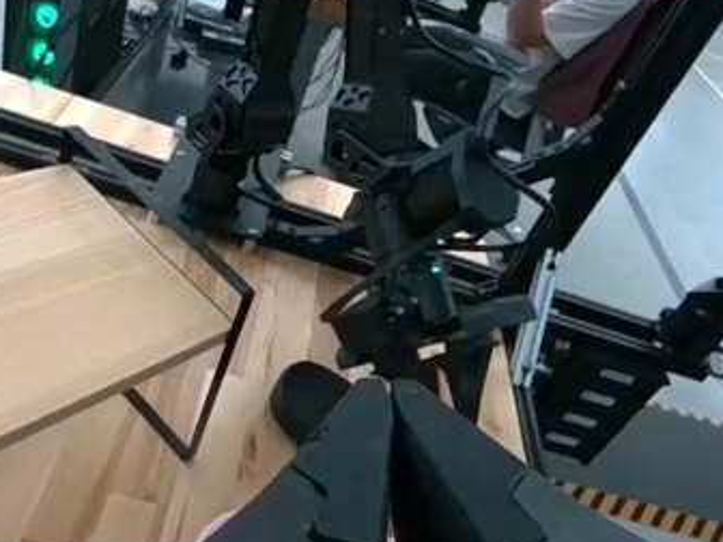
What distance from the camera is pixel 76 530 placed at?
463 millimetres

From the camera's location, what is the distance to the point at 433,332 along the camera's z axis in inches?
21.27

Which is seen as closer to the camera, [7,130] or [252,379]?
[252,379]

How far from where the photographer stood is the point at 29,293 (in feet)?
1.359

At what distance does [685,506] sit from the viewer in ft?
6.761

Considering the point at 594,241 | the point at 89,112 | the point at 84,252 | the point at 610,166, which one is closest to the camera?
the point at 84,252

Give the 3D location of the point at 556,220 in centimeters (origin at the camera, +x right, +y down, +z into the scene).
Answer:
(19.4, -5.0, 70.9)

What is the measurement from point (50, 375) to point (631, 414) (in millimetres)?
769

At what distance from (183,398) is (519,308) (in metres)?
0.290

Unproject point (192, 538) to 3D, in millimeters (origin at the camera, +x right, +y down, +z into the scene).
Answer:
(-122, 193, 490)

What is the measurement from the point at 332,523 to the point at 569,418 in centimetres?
93.0

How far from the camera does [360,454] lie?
0.250 ft

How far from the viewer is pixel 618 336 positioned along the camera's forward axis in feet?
2.883

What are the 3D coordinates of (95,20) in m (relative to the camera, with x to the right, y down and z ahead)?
(-0.799, -0.753, 2.082)

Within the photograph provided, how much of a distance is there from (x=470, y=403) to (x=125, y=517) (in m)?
0.283

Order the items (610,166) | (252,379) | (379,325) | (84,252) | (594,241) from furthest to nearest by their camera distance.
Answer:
(594,241), (610,166), (252,379), (379,325), (84,252)

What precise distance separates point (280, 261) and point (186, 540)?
358mm

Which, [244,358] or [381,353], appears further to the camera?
[244,358]

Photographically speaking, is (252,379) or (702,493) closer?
(252,379)

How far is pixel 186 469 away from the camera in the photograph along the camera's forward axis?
53.1 cm

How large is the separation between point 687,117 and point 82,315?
5.187 meters

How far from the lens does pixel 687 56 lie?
651 millimetres

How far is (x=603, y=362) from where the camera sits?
0.874 m
